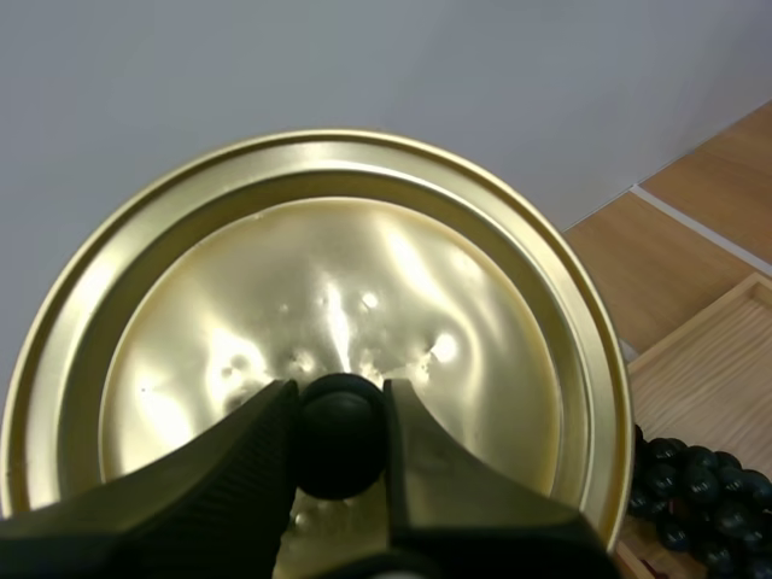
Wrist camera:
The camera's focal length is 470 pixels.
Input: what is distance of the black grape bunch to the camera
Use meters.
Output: 0.280
